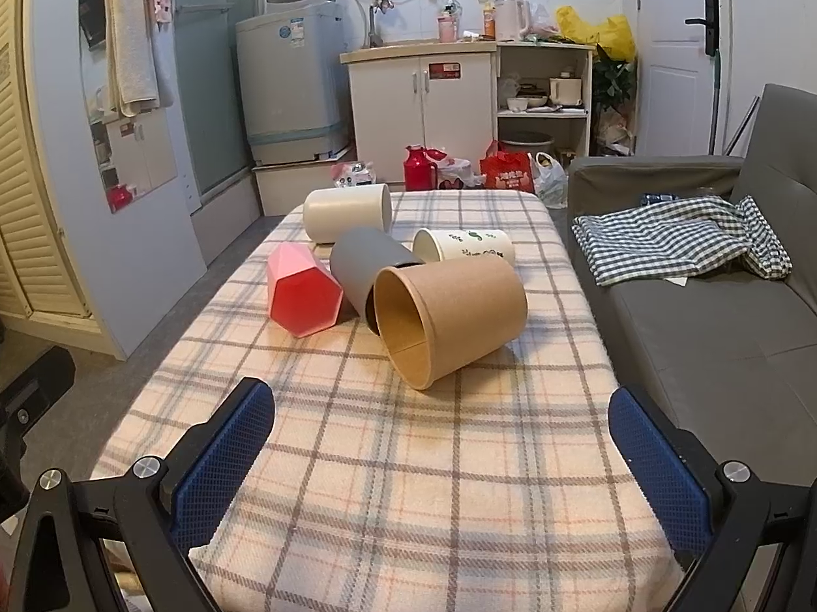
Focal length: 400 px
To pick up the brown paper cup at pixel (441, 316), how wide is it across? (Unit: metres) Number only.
0.07

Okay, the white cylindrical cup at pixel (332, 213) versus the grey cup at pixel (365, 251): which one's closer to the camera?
grey cup

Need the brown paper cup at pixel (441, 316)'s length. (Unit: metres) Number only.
0.12

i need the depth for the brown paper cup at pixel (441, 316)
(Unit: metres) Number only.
0.25

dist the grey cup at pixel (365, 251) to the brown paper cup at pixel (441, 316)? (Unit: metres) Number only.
0.12

